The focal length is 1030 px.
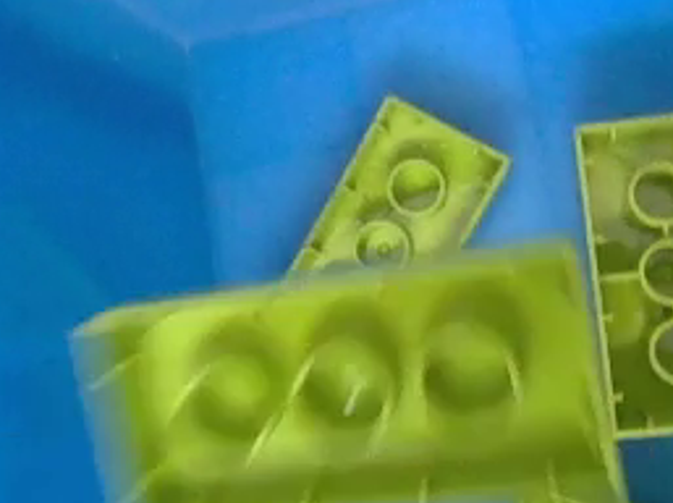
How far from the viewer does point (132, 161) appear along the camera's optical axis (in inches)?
8.51

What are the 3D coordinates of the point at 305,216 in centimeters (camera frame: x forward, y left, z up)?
(24.9, 0.8, 0.9)

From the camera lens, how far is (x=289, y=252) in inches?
9.84

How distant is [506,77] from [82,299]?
0.369ft

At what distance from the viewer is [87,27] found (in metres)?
0.202

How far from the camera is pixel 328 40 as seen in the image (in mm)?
248

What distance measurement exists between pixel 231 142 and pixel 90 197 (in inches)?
2.57

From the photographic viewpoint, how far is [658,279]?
0.703 feet

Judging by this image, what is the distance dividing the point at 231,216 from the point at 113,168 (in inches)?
2.01

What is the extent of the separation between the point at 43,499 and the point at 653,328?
4.88 inches

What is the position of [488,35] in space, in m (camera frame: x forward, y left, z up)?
(0.241, -0.035, 0.051)

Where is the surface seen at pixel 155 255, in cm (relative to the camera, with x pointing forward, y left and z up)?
(22.1, 3.9, -0.1)

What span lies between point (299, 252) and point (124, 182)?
0.175ft

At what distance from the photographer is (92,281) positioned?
0.190 meters

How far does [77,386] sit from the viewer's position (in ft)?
0.590

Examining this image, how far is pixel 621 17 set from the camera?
0.234m

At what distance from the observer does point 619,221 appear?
0.217 meters

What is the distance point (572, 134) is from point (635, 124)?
0.024 metres
